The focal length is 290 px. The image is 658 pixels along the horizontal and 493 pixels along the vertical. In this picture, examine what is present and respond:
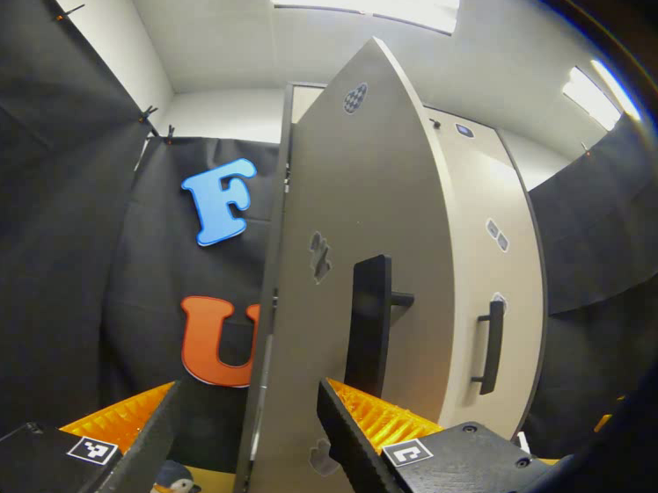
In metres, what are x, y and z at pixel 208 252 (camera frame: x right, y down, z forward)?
(-0.426, 0.023, 0.937)

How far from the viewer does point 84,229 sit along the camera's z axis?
1.894 feet

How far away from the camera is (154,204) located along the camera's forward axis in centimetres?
88.9

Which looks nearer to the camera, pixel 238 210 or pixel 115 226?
pixel 115 226

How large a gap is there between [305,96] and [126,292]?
850 mm

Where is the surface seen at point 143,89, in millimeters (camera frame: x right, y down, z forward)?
(-1139, -1256, 1304)

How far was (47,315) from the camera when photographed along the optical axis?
40.1 cm

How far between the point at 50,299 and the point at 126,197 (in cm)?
53.0

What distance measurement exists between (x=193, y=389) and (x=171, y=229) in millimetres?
650

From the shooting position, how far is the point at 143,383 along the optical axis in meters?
0.645

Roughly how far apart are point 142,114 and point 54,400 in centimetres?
120.1

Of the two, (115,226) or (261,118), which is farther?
(261,118)

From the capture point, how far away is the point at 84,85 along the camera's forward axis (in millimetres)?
435

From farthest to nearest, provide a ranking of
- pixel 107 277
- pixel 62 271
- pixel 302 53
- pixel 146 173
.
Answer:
pixel 302 53
pixel 146 173
pixel 107 277
pixel 62 271

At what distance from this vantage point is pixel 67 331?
0.466m

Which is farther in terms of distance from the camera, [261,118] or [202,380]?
[261,118]

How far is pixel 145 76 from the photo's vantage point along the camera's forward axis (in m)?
1.276

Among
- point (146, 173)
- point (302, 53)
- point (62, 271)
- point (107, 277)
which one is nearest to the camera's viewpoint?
point (62, 271)

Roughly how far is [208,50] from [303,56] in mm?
686

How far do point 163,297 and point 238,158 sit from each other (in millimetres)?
724

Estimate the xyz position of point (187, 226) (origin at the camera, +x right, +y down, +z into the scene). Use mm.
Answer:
(-512, -91, 935)

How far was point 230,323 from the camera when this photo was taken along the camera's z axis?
864 mm

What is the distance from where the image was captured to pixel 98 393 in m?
0.533
